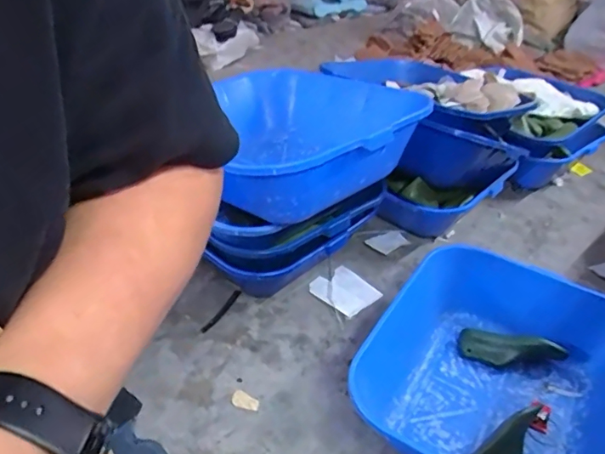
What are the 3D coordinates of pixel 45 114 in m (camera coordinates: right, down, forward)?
(-0.099, -0.043, 0.197)

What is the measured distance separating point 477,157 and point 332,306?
1.809ft

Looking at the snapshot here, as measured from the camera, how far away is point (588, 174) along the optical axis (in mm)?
2008

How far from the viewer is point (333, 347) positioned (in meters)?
1.207

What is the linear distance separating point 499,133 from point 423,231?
0.406 m

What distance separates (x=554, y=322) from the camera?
1194mm

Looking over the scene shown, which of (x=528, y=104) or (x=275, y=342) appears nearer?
(x=275, y=342)

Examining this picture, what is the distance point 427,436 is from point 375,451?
0.117 m

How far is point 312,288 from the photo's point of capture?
137.2 centimetres

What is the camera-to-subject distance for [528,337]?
3.878 ft

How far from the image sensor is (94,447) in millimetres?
200

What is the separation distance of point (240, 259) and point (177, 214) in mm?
847

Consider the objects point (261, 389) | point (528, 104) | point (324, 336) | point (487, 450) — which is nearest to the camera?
point (487, 450)

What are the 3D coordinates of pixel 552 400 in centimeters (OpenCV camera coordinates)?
(55.5, 38.6, 112.6)

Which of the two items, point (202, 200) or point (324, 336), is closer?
point (202, 200)

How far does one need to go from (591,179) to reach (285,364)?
1528mm

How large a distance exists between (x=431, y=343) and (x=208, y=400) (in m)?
0.544

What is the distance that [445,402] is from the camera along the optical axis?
3.629ft

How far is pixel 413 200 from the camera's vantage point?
139.7 cm

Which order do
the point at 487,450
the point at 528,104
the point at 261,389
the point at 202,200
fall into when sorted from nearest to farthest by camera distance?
1. the point at 202,200
2. the point at 487,450
3. the point at 261,389
4. the point at 528,104

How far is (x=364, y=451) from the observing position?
99.9 cm

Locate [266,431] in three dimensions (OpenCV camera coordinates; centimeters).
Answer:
(-7.2, 40.8, 101.8)

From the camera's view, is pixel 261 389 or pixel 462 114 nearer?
pixel 261 389
